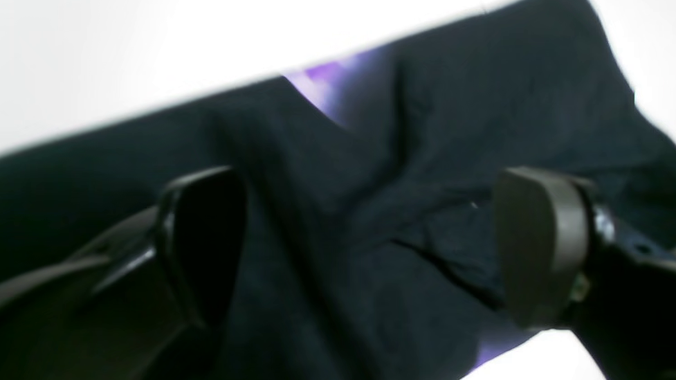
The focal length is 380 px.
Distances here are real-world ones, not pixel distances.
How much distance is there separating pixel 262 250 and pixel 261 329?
0.036m

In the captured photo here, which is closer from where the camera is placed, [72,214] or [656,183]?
[72,214]

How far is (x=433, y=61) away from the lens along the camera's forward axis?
0.221 meters

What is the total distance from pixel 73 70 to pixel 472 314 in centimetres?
22.6

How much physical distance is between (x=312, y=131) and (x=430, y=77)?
0.078m

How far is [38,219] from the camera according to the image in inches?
6.65

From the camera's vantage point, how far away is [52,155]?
17.5cm

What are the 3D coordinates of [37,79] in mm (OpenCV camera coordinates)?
(-134, -49, 181)

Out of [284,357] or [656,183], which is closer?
[284,357]

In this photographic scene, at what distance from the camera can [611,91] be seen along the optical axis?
0.805 feet

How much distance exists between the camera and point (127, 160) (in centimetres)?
18.0

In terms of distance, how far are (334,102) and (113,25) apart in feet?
0.367

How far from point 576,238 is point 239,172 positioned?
15.3 cm

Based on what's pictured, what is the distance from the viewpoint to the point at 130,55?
0.631ft

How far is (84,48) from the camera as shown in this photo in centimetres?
18.8

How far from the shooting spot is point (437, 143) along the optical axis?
0.205m

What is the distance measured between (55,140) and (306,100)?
0.114 metres

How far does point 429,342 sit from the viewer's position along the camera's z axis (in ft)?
0.605

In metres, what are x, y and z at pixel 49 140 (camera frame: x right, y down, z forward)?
(-0.125, -0.021, 0.176)

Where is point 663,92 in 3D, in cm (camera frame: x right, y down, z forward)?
(27.5, -8.3, 29.0)
